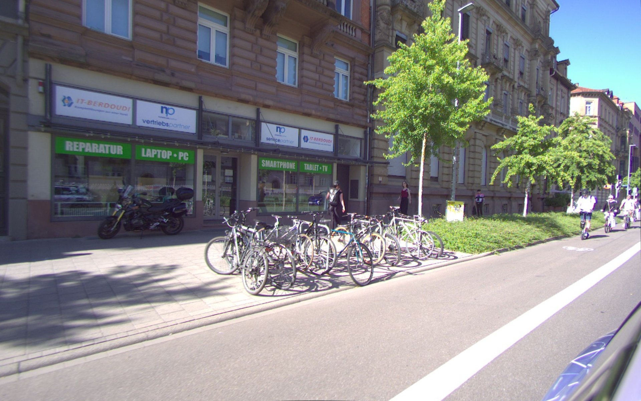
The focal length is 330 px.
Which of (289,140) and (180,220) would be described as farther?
(289,140)

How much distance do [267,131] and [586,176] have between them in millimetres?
22919

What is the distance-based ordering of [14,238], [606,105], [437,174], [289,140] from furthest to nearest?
[606,105] → [437,174] → [289,140] → [14,238]

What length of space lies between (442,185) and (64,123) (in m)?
18.2

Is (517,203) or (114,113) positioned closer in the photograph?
(114,113)

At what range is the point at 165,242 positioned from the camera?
810 cm

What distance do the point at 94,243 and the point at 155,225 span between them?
1.49m

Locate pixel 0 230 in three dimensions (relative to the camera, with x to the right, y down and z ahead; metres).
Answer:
(-7.75, 0.80, 8.15)

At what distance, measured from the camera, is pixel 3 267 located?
18.0 ft

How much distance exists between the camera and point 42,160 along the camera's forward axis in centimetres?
804

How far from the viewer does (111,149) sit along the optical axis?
352 inches

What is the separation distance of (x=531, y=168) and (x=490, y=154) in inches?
309

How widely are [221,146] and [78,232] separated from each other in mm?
4541

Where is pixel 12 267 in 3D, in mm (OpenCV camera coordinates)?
(-5008, 1125, 5466)

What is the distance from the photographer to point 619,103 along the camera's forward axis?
5247 centimetres

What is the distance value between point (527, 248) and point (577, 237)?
534cm

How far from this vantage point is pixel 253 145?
11589 mm

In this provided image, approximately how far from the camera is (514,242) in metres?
10.3

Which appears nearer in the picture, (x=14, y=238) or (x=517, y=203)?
(x=14, y=238)

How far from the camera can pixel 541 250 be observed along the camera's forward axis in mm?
9716

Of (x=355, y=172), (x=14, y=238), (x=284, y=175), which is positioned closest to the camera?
(x=14, y=238)

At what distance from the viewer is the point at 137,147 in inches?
368

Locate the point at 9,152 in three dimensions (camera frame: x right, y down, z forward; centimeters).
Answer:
(-720, -99, 777)
